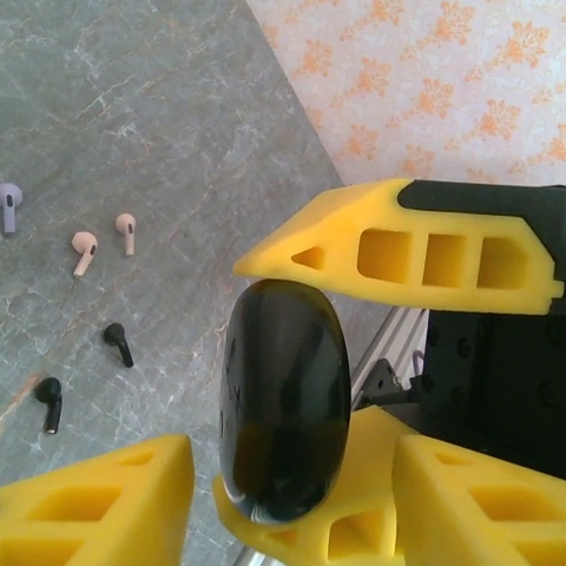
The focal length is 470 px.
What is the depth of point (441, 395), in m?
0.15
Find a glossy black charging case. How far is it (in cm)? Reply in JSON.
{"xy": [283, 402], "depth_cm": 7.8}
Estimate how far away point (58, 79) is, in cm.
36.3
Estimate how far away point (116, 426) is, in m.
0.30
